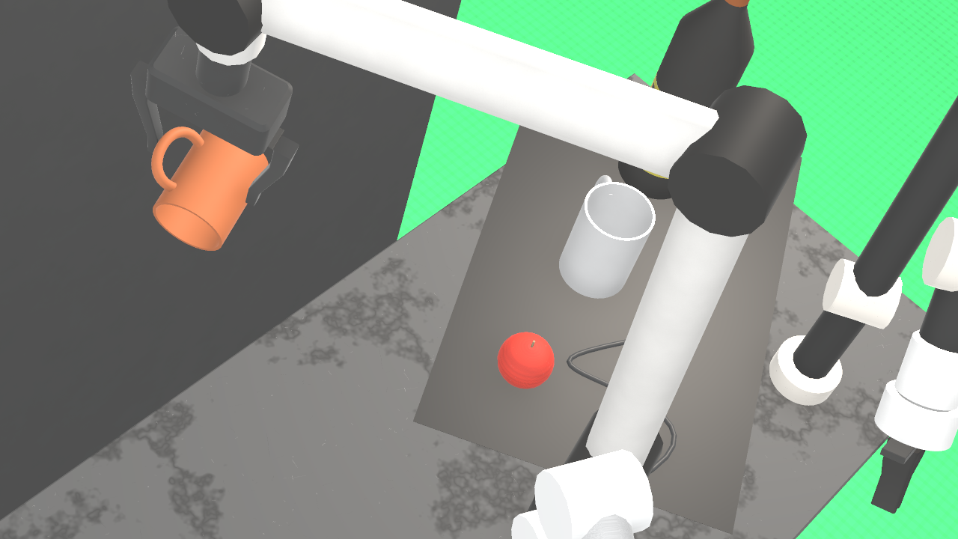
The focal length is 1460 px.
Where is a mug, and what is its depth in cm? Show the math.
Pixel: (203, 188)
Edges: (152, 159), (243, 208)
Size in the image = sqrt((243 - 152)^2 + (208 - 159)^2) = 103 px
Physical size: about 9.5 cm
Depth = focal length * physical size / size in the image = 1460 * 9.5 / 103 = 134.7 cm
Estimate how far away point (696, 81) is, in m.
1.590
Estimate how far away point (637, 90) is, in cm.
101.3
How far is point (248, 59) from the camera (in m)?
1.129
